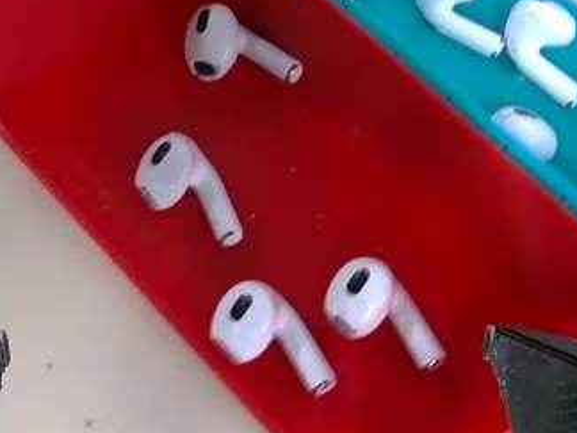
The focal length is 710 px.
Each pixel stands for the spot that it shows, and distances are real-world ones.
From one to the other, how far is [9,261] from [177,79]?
88 mm

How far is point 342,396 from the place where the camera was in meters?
0.208

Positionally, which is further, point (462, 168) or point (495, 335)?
point (462, 168)

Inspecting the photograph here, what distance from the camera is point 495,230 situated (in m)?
0.235

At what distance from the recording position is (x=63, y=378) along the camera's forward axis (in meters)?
0.204

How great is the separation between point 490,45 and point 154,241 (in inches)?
5.69

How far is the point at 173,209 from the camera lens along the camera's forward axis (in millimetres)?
229

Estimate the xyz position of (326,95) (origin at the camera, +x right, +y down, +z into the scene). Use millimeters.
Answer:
(13, -43, 259)

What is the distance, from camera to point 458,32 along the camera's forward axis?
27.4 cm

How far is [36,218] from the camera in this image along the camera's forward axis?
227 mm

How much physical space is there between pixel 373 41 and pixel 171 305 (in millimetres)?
103

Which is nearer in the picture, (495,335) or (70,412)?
(495,335)

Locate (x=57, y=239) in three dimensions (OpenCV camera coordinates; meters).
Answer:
(-0.076, 0.007, 0.225)

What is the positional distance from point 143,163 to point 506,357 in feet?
0.501

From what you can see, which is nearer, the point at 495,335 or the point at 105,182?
the point at 495,335

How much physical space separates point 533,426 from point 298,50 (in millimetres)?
186

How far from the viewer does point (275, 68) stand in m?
0.256

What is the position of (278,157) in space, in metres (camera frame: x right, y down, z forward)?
(-0.004, -0.020, 0.246)

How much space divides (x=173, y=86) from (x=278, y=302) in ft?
0.302

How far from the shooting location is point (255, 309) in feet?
0.670

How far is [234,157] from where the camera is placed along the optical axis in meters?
0.243
